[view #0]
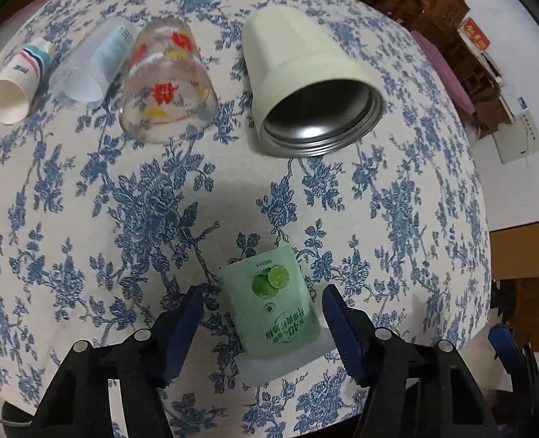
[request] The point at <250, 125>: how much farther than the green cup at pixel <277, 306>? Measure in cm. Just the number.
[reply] 7.2
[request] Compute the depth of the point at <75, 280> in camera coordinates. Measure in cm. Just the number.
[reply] 11.5
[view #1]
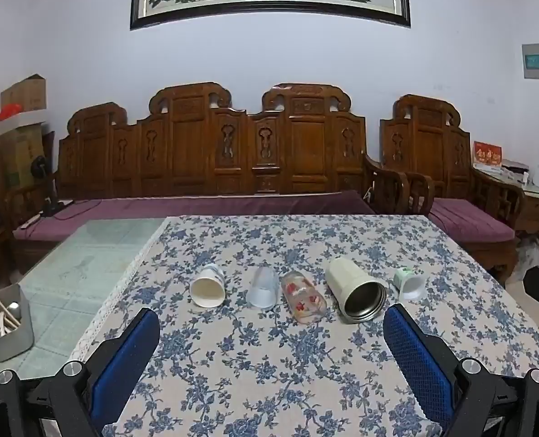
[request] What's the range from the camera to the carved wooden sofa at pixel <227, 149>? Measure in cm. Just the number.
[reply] 159.1
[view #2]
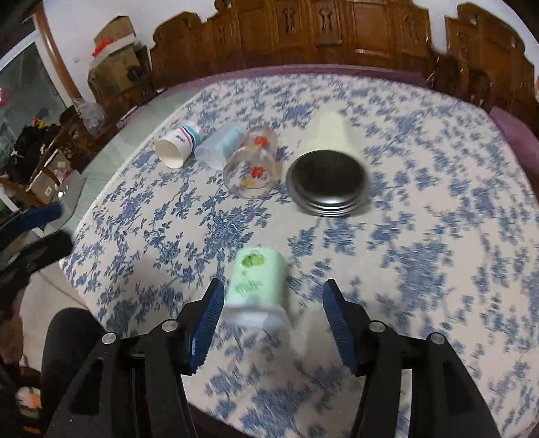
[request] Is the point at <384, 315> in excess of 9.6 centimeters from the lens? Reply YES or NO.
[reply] YES
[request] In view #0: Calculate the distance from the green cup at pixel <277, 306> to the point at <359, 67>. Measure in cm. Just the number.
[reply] 14.7
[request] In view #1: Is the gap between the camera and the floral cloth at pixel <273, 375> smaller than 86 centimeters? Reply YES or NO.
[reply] YES
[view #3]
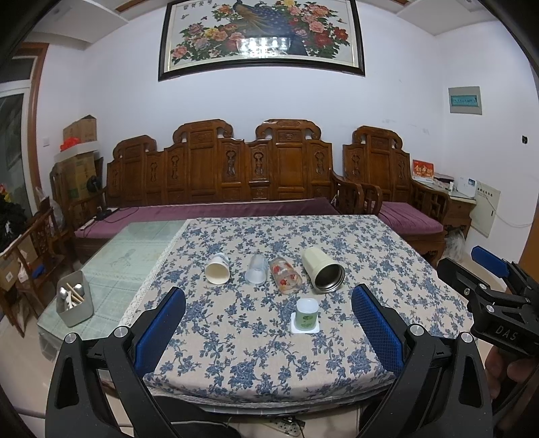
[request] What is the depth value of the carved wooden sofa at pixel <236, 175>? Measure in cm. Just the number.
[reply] 159.3
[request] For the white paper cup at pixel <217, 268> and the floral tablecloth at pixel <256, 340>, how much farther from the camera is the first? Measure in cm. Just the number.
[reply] 15.8
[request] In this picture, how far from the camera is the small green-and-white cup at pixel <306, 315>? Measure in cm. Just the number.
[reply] 39.1
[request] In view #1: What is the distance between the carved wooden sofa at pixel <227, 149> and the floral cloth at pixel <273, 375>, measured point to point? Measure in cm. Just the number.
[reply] 139.4
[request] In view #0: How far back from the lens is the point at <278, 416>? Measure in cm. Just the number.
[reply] 13.6
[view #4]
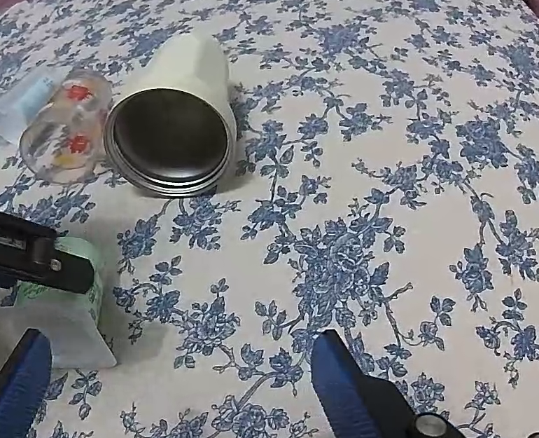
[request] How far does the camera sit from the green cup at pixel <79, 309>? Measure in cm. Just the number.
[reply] 19.5
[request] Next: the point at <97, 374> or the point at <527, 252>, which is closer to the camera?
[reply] point at <97, 374>
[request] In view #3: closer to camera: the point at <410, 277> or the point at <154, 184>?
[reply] point at <410, 277>
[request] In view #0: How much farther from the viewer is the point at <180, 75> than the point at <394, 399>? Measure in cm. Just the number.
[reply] 6.7
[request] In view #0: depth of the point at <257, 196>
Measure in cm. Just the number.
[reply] 16.8
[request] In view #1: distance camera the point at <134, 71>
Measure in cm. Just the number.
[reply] 149.5
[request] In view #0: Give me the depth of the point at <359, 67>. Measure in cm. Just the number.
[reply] 11.2
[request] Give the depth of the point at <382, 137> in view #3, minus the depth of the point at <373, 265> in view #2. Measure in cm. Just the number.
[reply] 129.5
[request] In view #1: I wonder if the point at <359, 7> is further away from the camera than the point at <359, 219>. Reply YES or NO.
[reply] YES
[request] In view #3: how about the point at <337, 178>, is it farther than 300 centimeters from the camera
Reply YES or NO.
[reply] NO
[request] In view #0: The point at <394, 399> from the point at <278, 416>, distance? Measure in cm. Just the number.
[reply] 14.9
